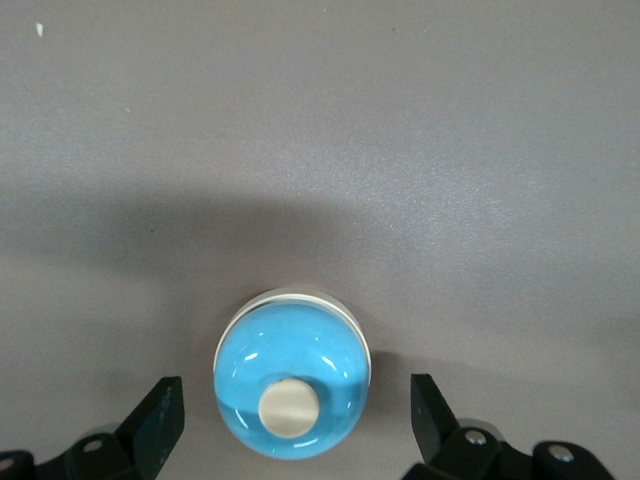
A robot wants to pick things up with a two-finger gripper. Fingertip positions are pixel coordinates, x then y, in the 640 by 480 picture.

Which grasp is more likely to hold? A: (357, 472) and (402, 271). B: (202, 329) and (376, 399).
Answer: B

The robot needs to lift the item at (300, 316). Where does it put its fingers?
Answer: [[187, 352], [393, 373]]

